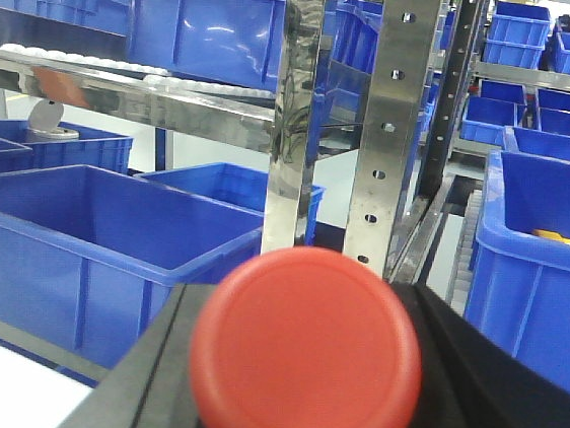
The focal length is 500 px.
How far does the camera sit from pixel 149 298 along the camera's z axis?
64.3cm

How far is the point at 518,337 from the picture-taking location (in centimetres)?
38.0

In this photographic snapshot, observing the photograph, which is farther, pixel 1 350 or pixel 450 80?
pixel 450 80

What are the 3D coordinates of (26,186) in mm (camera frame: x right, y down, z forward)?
(-473, -52, 941)

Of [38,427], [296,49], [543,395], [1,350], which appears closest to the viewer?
[543,395]

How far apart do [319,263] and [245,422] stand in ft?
0.101

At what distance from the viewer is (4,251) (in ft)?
2.392

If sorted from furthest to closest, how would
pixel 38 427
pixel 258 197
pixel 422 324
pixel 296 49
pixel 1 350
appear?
1. pixel 258 197
2. pixel 1 350
3. pixel 38 427
4. pixel 296 49
5. pixel 422 324

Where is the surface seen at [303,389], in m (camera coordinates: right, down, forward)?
(0.003, 0.029, 0.083)

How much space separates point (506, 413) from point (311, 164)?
444 millimetres

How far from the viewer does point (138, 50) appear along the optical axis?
0.981 metres

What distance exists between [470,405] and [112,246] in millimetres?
1051

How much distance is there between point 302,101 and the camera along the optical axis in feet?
1.524

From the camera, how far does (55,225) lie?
1009 mm

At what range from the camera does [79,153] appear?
4.364 ft

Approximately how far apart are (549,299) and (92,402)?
0.361 metres

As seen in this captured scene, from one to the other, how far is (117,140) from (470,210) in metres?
0.970

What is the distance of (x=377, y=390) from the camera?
0.277 feet

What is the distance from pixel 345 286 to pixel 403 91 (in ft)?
1.289

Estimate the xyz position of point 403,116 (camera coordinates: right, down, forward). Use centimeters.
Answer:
(11.0, -9.2, 46.3)

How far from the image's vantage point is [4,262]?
73.4cm

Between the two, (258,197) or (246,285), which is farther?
(258,197)

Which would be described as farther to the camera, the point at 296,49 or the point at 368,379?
the point at 296,49
